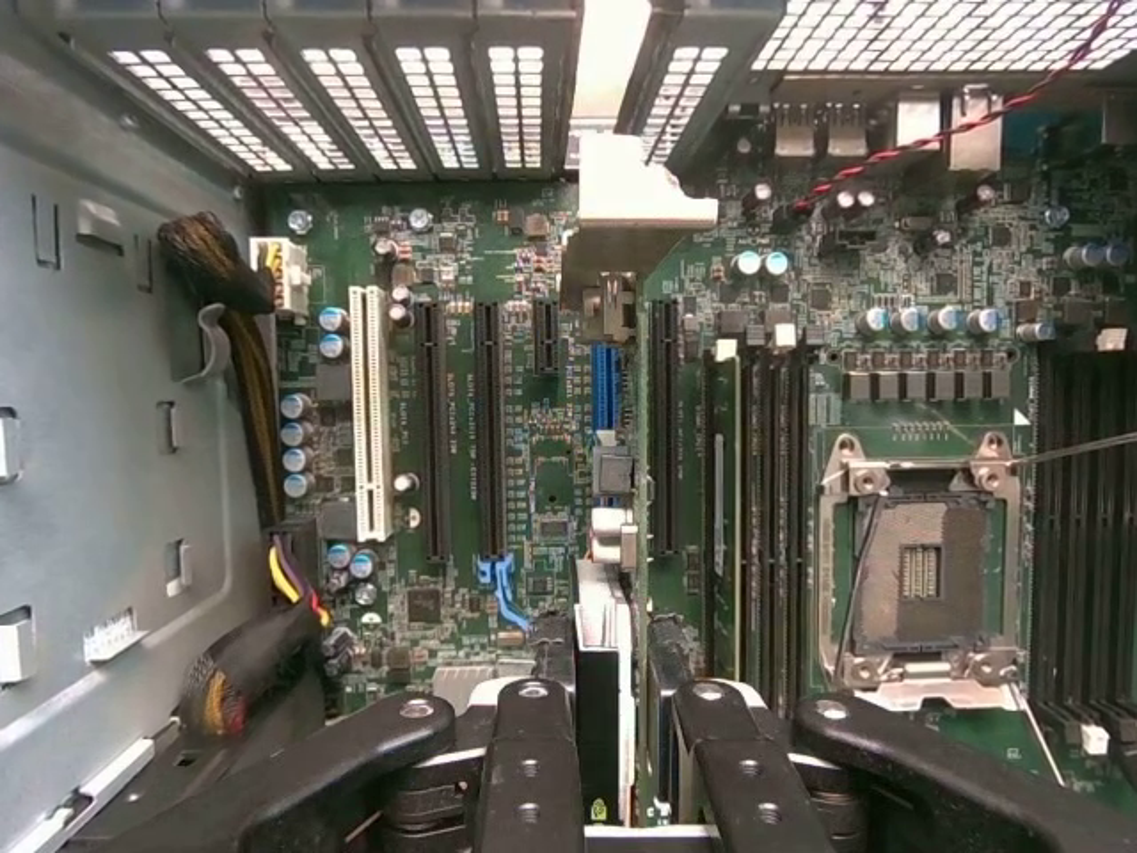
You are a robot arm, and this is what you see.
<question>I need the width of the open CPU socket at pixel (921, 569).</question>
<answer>About 7.7 centimeters</answer>
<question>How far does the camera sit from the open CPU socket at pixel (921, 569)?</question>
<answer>About 25.7 centimeters</answer>
